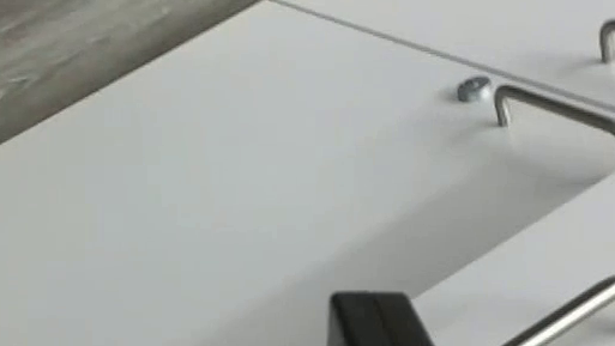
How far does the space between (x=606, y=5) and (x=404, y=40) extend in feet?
0.498

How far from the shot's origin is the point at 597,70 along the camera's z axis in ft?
2.104

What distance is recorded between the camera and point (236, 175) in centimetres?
67.6

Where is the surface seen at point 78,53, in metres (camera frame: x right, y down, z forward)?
(-0.249, -0.130, 0.949)

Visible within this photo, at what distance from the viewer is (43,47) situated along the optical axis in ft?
3.048

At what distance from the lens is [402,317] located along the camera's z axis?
155mm

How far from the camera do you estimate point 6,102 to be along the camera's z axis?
3.033 ft

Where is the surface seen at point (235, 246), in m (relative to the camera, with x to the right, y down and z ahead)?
(-0.050, 0.051, 0.606)

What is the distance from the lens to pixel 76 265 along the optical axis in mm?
646

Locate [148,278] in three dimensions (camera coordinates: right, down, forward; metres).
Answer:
(-0.112, 0.074, 0.605)

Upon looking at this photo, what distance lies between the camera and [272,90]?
75.8 cm

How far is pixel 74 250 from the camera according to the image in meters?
0.662

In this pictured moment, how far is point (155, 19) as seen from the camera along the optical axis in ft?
3.216
